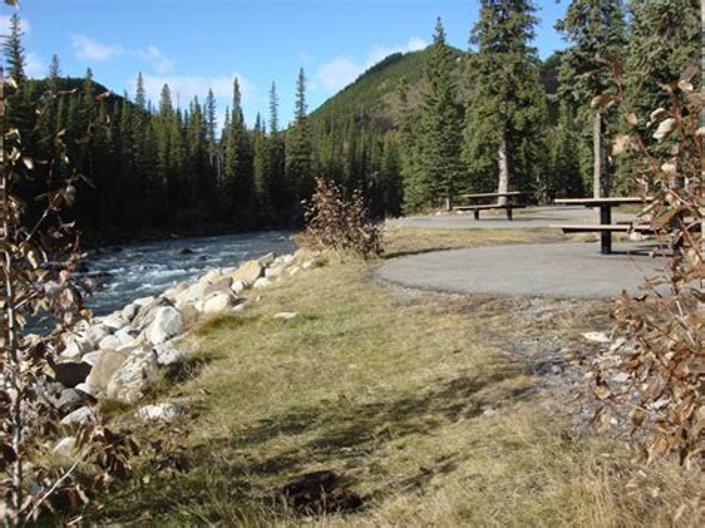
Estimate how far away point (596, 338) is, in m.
5.188
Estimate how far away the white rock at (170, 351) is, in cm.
694.1
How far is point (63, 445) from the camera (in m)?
4.688
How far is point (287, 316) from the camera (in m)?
7.922
